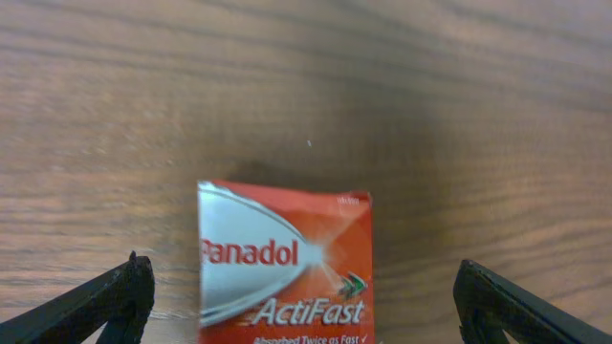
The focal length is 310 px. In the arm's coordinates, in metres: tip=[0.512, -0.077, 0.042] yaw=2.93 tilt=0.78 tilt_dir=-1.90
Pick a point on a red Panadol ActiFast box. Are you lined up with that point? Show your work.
Red Panadol ActiFast box: at (285, 263)
Going straight down, the gripper lands at: (297, 284)
Gap right in the image ≈ -0.004 m
Gap up in the image ≈ 0.007 m
Image right, in the arm's axes = (cos(yaw), sin(yaw)) = (cos(2.93), sin(2.93)) = (-0.978, 0.210)
Image up, in the arm's axes = (-sin(yaw), cos(yaw)) = (-0.210, -0.978)
Move = gap right × image right + gap up × image up = -0.004 × (-0.978, 0.210) + 0.007 × (-0.210, -0.978) = (0.002, -0.008) m
Goal = tip + move = (0.512, -0.077) + (0.002, -0.008) = (0.514, -0.085) m
Distance to move = √(0.002² + (-0.008)²) = 0.008 m
Lined up (within 0.02 m)? 0.008 < 0.02, so yes
